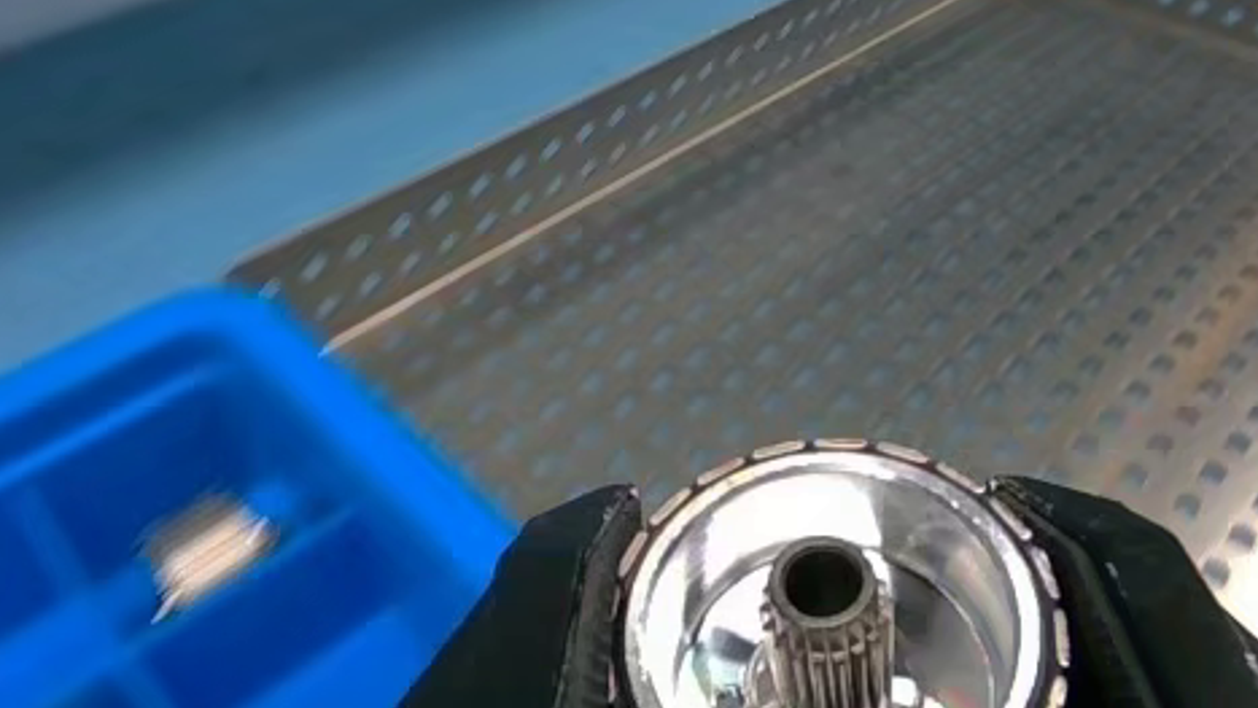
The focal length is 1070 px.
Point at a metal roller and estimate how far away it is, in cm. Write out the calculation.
Location: (847, 647)
Edges: (615, 670), (1063, 706)
Apparent size = √((1063 - 615)² + (706 - 670)²) = 449 px
True size ≈ 3.4 cm
Depth = focal length × true size / apparent size = 1070 × 3.4 / 449 = 8.1 cm
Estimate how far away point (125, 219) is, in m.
0.377
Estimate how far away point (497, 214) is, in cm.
36.4
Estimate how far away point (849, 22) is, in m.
0.454
